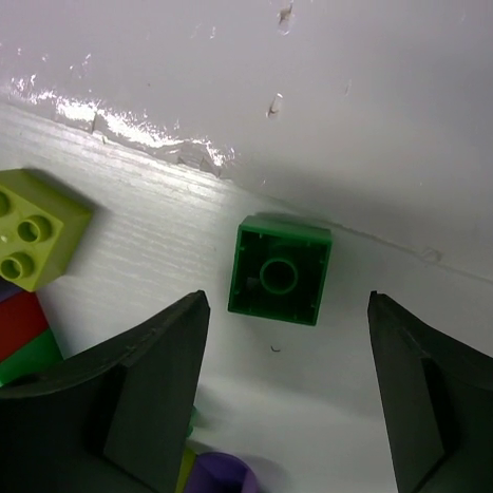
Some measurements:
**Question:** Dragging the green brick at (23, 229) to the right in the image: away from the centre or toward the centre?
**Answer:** toward the centre

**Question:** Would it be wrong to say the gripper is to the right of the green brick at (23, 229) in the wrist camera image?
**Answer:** no

